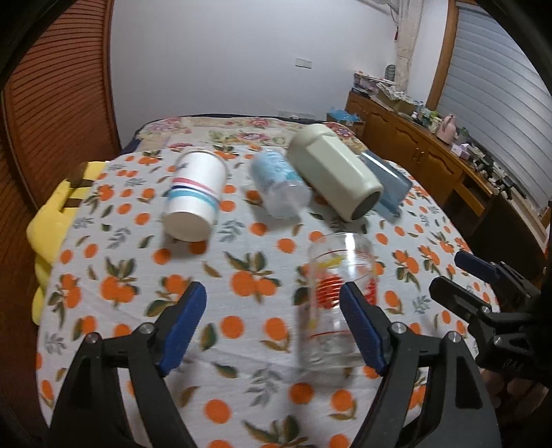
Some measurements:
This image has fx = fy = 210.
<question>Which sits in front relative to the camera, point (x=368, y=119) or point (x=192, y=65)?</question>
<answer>point (x=192, y=65)</answer>
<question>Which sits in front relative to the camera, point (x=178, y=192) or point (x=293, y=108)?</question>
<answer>point (x=178, y=192)</answer>
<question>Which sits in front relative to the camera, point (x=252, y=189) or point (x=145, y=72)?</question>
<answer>point (x=252, y=189)</answer>
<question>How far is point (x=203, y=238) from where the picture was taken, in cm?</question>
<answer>22</answer>
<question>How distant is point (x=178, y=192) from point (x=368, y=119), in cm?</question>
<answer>202</answer>
